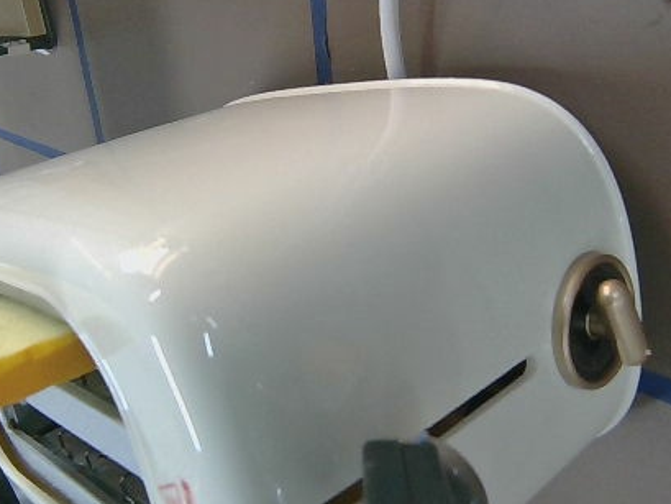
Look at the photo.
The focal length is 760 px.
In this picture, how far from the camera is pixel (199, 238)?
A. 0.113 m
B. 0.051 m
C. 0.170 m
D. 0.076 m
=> C. 0.170 m
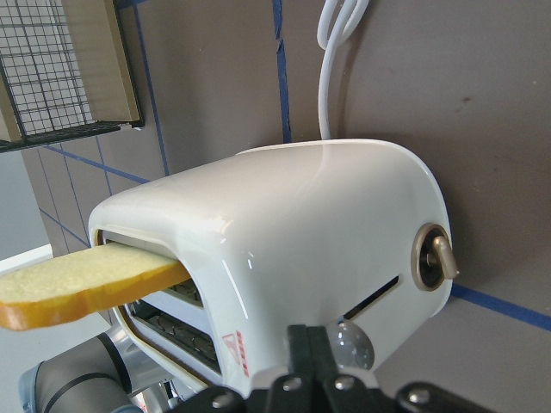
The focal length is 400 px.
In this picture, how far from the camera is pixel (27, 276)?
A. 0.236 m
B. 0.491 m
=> A. 0.236 m
